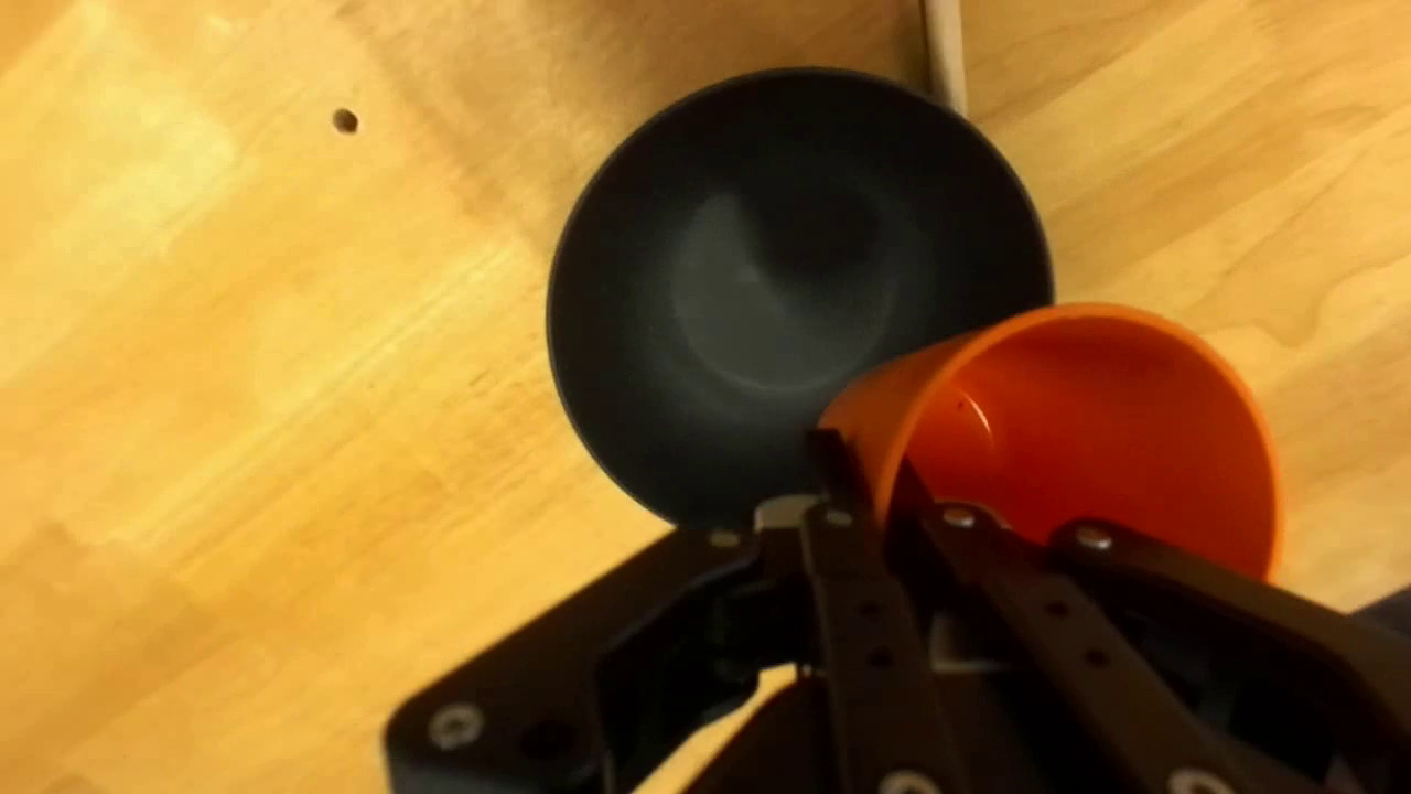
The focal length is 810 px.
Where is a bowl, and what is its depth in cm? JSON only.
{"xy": [760, 298], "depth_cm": 33.3}
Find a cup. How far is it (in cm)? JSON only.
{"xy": [1112, 430], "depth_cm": 18.8}
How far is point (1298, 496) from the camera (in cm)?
37.3
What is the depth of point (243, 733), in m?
0.445
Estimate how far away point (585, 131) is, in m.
0.311
